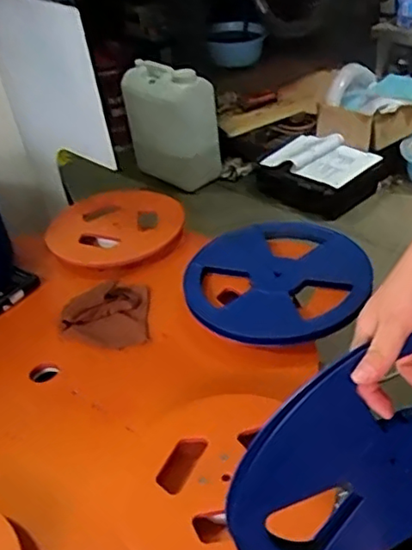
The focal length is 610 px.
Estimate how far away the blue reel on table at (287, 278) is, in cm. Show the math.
Edges: (183, 283), (373, 283)
Real size ≈ 33.6 cm
Size in pixels = 373 - 183 = 190 px
Distance = focal length · real size / size in pixels = 610 · 33.6 / 190 = 107.9 cm
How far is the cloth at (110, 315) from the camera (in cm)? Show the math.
Edges: (60, 314), (148, 314)
Real size ≈ 15.1 cm
Size in pixels = 148 - 60 = 88 px
Distance = focal length · real size / size in pixels = 610 · 15.1 / 88 = 104.7 cm
